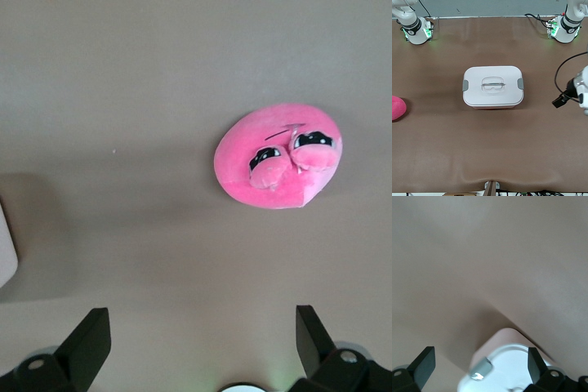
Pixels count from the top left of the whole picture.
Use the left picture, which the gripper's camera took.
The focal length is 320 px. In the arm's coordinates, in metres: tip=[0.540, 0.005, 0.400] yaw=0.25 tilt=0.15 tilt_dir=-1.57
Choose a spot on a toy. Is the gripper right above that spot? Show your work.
Toy: at (279, 159)
Going straight down, the gripper lands at: (222, 181)
Error right in the picture ~ 0.068 m
Error up in the picture ~ 0.047 m
Picture right, in the arm's axes = (cos(yaw), sin(yaw)) = (cos(0.25), sin(0.25)) = (0.969, 0.247)
Picture up, in the arm's axes = (-sin(yaw), cos(yaw)) = (-0.247, 0.969)
Move = error right * picture right + error up * picture up = 0.068 * (0.969, 0.247) + 0.047 * (-0.247, 0.969) = (0.054, 0.062) m
Goal = tip + move = (0.540, 0.005) + (0.054, 0.062) = (0.594, 0.067) m
Length of the move = sqrt(0.054**2 + 0.062**2) = 0.082 m
Lined up (within 0.02 m)? 0.082 >= 0.02, so no
